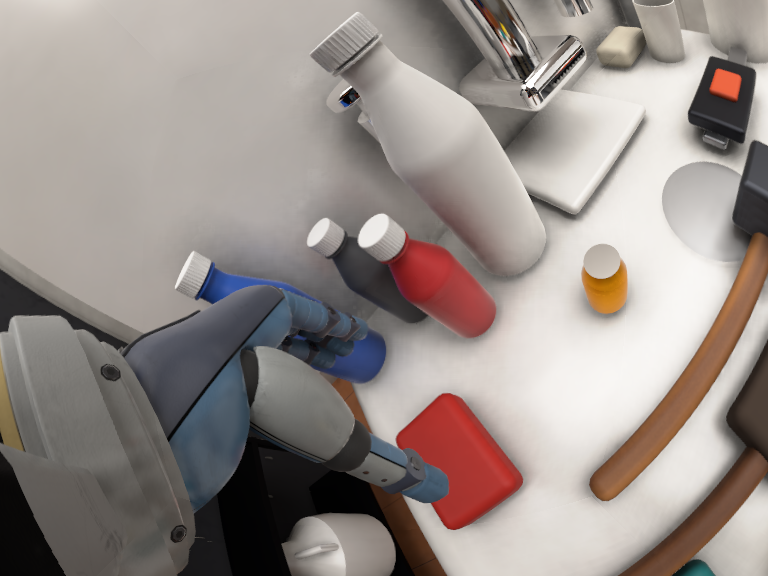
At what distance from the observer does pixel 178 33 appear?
131 millimetres

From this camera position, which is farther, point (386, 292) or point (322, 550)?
point (322, 550)

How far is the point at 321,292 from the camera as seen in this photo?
30.2 cm

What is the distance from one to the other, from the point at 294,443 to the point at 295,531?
0.891 meters

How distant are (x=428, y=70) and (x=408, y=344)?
254mm

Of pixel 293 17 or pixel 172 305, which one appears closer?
pixel 293 17

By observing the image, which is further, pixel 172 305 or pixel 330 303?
pixel 330 303

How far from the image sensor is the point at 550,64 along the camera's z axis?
0.552 ft

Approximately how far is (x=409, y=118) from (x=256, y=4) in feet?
0.521

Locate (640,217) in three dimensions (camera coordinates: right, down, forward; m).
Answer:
(0.203, -0.056, 0.180)

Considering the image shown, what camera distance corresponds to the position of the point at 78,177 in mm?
147

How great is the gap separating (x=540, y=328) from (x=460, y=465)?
0.114m

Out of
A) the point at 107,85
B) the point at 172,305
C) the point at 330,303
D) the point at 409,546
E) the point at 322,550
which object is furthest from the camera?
the point at 409,546

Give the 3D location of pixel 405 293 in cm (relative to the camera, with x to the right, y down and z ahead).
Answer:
(1.4, 0.4, 20.0)

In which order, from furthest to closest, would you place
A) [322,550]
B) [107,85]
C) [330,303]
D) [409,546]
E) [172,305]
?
[409,546] → [322,550] → [330,303] → [172,305] → [107,85]

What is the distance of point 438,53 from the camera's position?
8.47 inches

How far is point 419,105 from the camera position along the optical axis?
0.462 feet

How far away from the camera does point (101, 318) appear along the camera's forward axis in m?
0.900

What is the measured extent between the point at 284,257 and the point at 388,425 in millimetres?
179

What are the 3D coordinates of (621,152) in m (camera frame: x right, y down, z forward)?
(0.223, -0.127, 0.209)

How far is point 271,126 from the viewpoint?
203 millimetres

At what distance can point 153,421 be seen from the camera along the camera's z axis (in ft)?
0.131

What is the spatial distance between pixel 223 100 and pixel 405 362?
0.271m
